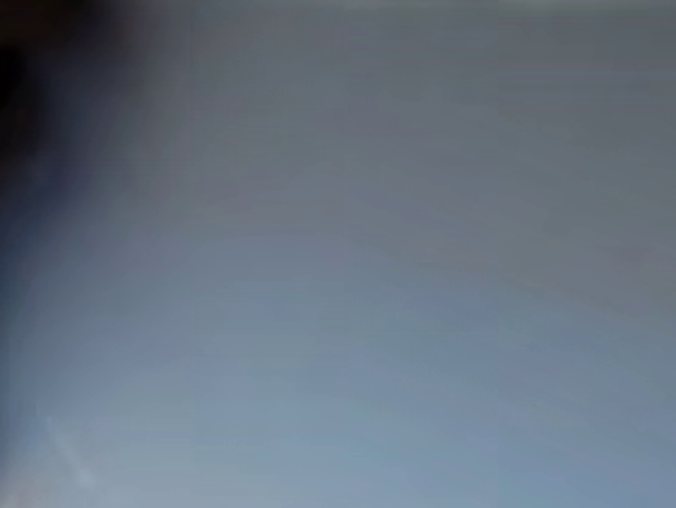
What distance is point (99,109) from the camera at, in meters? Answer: Maybe 0.090 m.
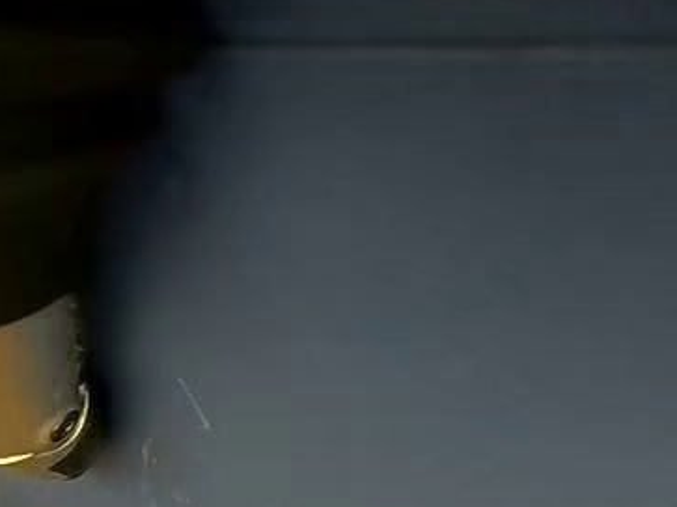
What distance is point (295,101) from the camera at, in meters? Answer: Maybe 0.078 m.
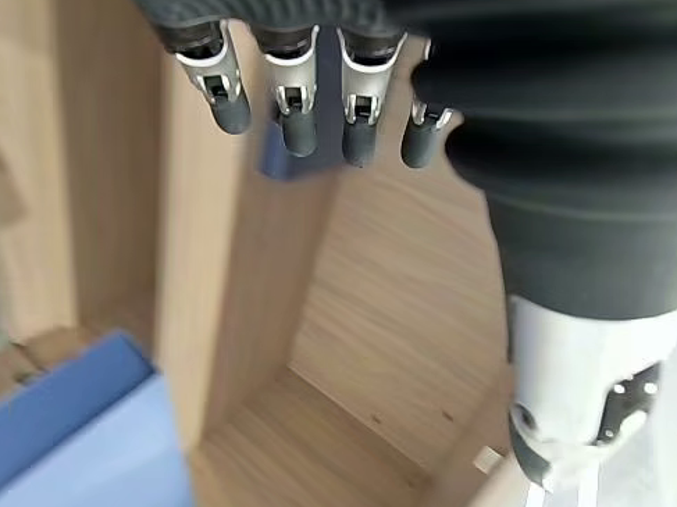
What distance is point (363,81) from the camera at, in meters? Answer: Maybe 0.146 m.
